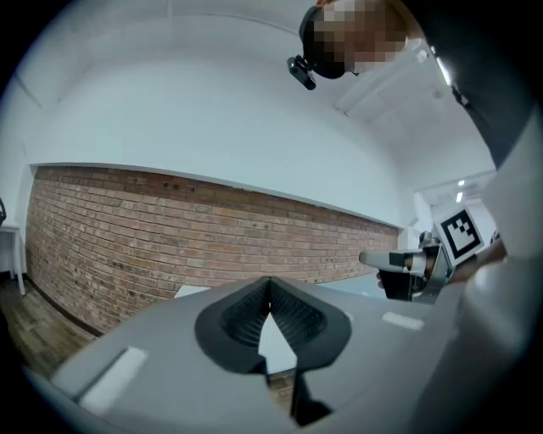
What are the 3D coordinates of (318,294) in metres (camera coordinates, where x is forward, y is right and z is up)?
(0.070, 0.030, -0.049)

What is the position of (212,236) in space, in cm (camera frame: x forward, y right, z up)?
(76.7, -36.8, -12.4)

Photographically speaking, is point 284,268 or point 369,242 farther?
point 369,242

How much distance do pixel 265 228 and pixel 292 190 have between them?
32.2cm

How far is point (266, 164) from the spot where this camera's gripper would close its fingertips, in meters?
0.788

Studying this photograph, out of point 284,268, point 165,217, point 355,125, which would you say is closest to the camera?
point 165,217

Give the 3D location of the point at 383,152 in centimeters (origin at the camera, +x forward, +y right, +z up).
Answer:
(154.7, 183.4, 105.4)

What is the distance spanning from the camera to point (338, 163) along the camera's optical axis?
3.453 ft

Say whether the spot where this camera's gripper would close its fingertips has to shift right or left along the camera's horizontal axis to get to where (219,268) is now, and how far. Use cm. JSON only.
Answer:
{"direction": "left", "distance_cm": 33.7}

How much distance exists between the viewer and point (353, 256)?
120.2cm

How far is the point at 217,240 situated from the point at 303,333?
800 mm

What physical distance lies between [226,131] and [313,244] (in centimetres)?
106.1

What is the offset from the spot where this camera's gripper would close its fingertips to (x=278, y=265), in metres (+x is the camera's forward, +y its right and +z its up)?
(0.790, 0.053, -0.308)

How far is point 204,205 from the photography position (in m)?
0.767

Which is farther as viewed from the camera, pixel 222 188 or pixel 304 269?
pixel 304 269

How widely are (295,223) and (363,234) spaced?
0.963m

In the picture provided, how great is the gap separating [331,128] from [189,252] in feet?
5.396

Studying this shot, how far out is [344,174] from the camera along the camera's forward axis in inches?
41.79

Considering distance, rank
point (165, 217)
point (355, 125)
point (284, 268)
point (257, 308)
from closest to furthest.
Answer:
point (257, 308) < point (165, 217) < point (284, 268) < point (355, 125)

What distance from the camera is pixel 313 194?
2.957 ft

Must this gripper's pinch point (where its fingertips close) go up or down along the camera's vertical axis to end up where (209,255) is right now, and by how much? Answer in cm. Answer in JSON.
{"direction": "down", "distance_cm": 19.4}

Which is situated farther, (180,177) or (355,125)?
(355,125)

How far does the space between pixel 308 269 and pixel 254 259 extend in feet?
1.538

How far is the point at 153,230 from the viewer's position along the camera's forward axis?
0.633m

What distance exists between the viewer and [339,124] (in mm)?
1159

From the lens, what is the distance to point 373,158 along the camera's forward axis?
4.446ft

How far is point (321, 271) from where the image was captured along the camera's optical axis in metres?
1.029
